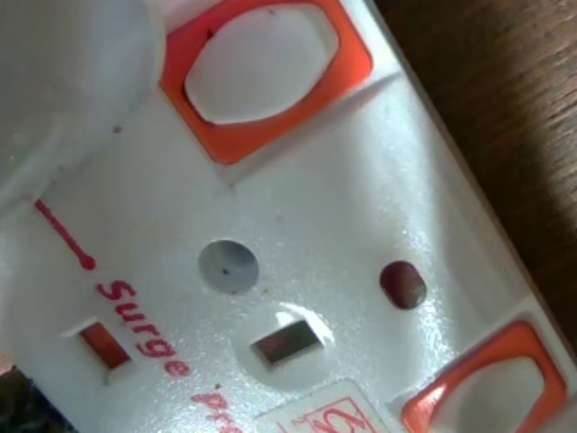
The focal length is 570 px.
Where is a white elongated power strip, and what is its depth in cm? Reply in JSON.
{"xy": [174, 290], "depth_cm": 7.0}
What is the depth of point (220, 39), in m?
0.061
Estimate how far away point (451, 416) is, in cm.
7.5
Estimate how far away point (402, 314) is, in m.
0.071
